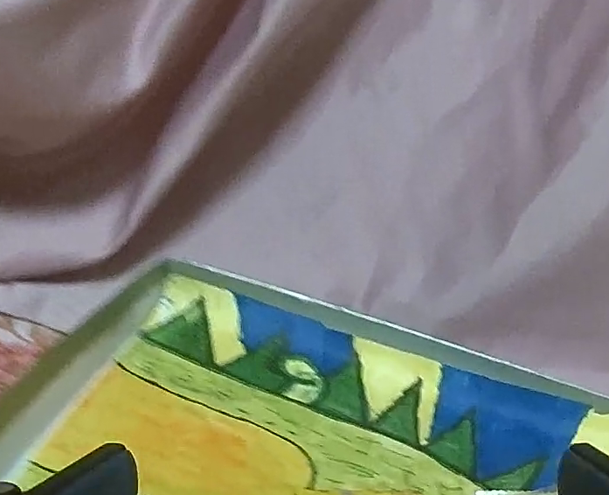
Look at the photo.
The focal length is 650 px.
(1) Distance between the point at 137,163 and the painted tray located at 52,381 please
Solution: Just about 6.9 inches.
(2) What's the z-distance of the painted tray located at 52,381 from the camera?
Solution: About 10.4 inches from the camera.
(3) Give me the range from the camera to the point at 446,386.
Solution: The point at 446,386 sits about 14.4 inches away.
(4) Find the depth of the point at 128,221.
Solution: I'd say 16.1 inches.
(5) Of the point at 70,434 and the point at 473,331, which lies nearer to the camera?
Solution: The point at 70,434 is closer to the camera.
